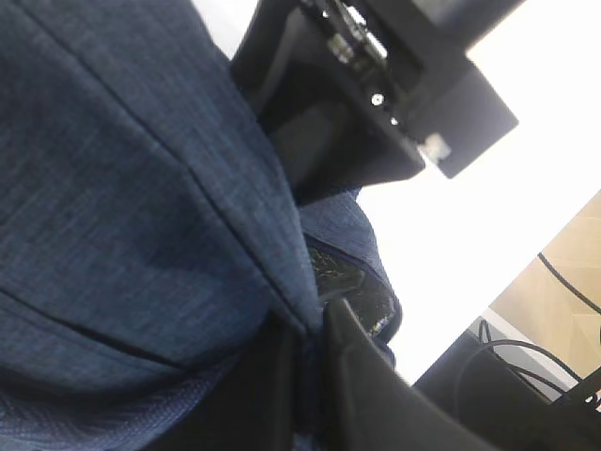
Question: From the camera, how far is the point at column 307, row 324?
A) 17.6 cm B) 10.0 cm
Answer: B

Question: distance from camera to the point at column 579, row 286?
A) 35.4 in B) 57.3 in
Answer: B

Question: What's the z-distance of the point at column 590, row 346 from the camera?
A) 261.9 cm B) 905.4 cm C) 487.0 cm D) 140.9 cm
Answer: D

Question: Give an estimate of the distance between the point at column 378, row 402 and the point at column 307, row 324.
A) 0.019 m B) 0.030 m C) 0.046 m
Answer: B

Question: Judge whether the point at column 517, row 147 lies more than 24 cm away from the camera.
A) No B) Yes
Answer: B

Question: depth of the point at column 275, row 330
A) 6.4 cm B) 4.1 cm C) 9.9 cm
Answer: C

